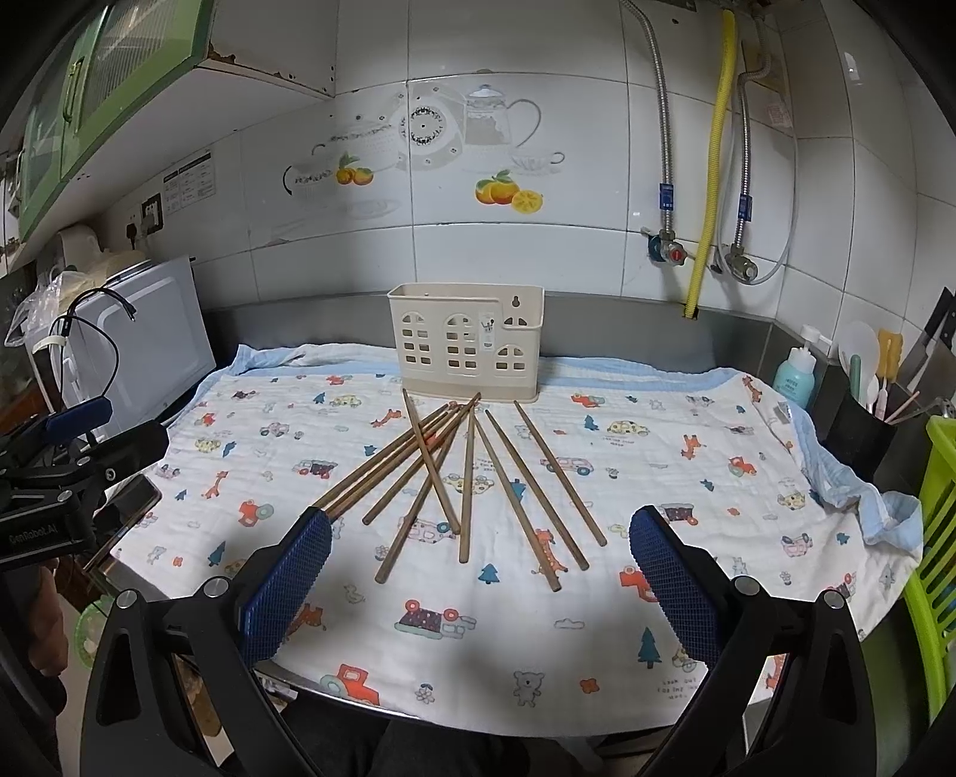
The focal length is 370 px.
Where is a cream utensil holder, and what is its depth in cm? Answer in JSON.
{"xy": [466, 338], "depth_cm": 45.1}
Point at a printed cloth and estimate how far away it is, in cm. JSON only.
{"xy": [688, 431], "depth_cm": 41.9}
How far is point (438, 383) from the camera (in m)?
0.497
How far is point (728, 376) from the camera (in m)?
0.491
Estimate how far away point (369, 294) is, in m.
0.571
